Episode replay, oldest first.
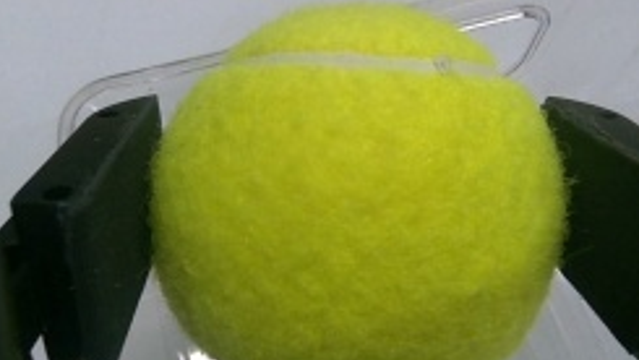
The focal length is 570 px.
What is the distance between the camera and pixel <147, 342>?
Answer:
167 millimeters
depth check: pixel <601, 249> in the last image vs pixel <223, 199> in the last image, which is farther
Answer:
Pixel <601, 249> in the last image
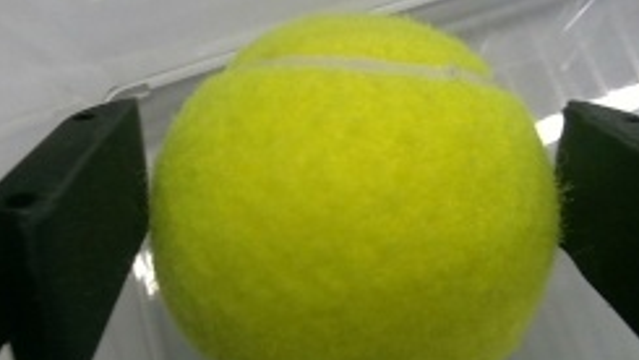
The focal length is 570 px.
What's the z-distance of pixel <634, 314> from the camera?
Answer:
83 millimeters
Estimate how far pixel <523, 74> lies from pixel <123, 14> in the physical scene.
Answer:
106 millimeters
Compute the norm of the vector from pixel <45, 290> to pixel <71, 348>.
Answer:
9 millimeters
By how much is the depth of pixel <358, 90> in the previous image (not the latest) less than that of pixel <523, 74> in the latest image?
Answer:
78 millimeters
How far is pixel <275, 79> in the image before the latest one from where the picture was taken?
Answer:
66 millimeters
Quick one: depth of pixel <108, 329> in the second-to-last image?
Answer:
79 millimeters
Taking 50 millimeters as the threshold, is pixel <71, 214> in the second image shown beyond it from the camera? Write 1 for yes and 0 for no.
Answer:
1
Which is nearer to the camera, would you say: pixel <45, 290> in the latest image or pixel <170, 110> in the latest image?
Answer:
Pixel <45, 290> in the latest image
